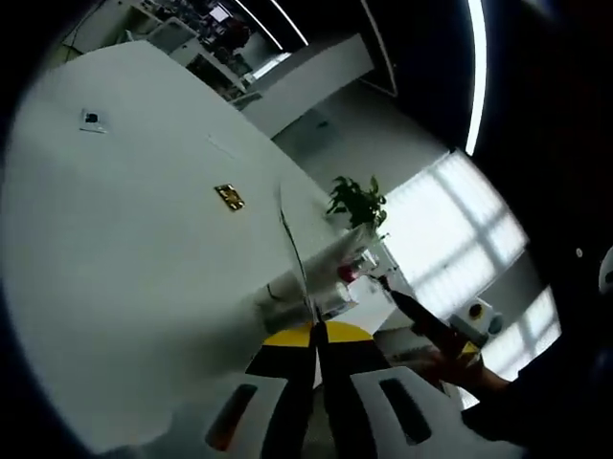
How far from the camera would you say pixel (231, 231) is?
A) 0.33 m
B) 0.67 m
A)
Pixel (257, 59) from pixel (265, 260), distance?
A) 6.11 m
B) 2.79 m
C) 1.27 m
A)
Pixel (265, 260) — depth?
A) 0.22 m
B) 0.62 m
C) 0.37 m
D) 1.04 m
C)
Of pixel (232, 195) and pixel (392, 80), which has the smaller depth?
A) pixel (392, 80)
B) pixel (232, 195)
B)
